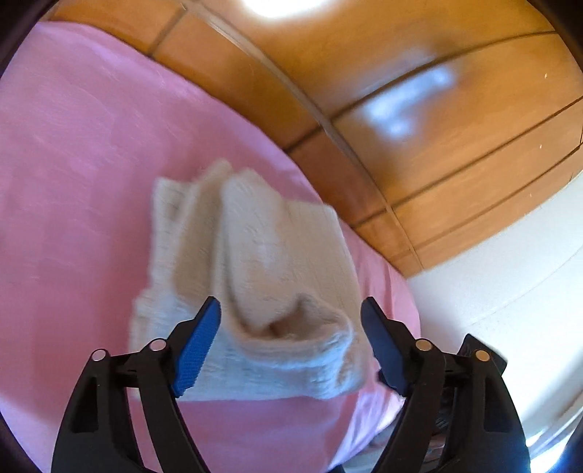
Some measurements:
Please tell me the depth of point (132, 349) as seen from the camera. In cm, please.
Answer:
12.3 centimeters.
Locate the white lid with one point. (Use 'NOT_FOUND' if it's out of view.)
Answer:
NOT_FOUND
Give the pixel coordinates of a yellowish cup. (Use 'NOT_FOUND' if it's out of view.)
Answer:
NOT_FOUND
